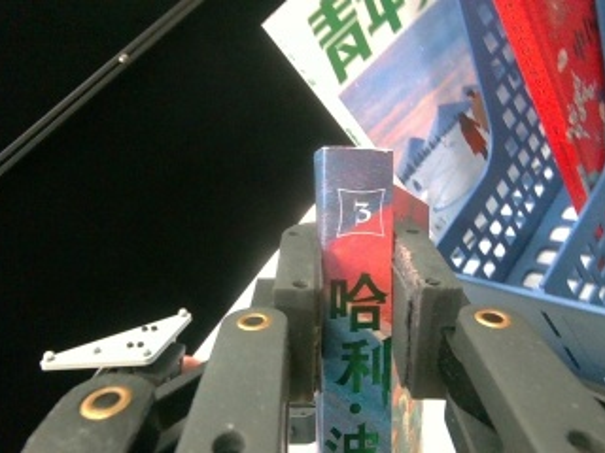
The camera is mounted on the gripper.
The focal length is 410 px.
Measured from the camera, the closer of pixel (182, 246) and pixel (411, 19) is pixel (411, 19).
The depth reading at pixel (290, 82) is 1.51 meters.
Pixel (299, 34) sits 0.30 meters from the camera.
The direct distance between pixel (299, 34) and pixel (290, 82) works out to 1.28 meters.
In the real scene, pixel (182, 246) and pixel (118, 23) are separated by 0.69 meters, point to point.
